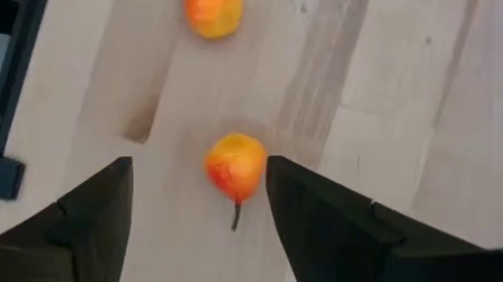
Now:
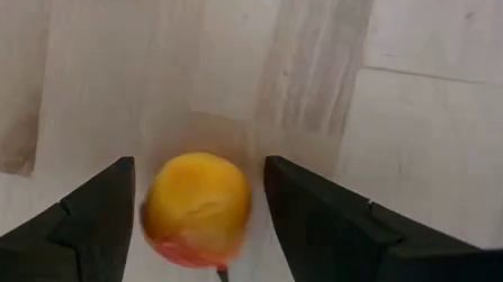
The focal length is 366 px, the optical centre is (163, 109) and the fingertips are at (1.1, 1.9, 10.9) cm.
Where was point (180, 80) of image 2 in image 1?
[237, 99]
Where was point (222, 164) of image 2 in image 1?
[253, 140]
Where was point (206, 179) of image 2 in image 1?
[246, 144]
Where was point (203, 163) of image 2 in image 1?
[245, 138]
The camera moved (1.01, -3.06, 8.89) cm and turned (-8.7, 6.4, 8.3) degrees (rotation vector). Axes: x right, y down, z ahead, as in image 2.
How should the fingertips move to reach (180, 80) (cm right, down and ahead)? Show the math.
Match in image 1: (237, 99)
Lens distortion: small
Without the rotation = (237, 99) rotated by (8.7, -6.4, -8.3) degrees = (190, 36)
Disparity in y = 36 - 80 = -44 px
Pixels from centre = 36 - 109 = -73 px
Depth = (focal length * move down - pixels from centre * move ahead) / disparity = (366 * (-3.06) - (-73) * 8.89) / (-44) = (-1119.96 - (-648.97)) / (-44) = -470.99 / (-44) = 10.7 cm
Right of the camera = (x - centre x) * depth / focal length = (180 - 163) * 10.7 / 366 = 0.5 cm
Down from the camera = (y - centre y) * depth / focal length = (80 - 109) * 10.7 / 366 = -0.8 cm
Offset = (right, down, depth) - fingertips = (0.5, -0.8, 10.7) - (1.1, 1.9, 10.9) = (-0.6, -2.7, -0.2) cm
If I closed now, would that point be between the fingertips? no
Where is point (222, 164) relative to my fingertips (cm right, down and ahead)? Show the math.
Match in image 1: (253, 140)
Lens distortion: small
Without the rotation = (253, 140) rotated by (8.7, -6.4, -8.3) degrees = (210, 74)
Disparity in y = 74 - 164 = -90 px
Pixels from centre = 74 - 109 = -35 px
Depth = (focal length * move down - pixels from centre * move ahead) / disparity = (366 * (-3.06) - (-35) * 8.89) / (-90) = (-1119.96 - (-311.15)) / (-90) = -808.81 / (-90) = 9.0 cm
Right of the camera = (x - centre x) * depth / focal length = (222 - 163) * 9.0 / 366 = 1.5 cm
Down from the camera = (y - centre y) * depth / focal length = (164 - 109) * 9.0 / 366 = 1.4 cm
Offset = (right, down, depth) - fingertips = (1.5, 1.4, 9.0) - (1.1, 1.9, 10.9) = (0.4, -0.5, -1.9) cm
If I closed now, would that point be between the fingertips? maybe
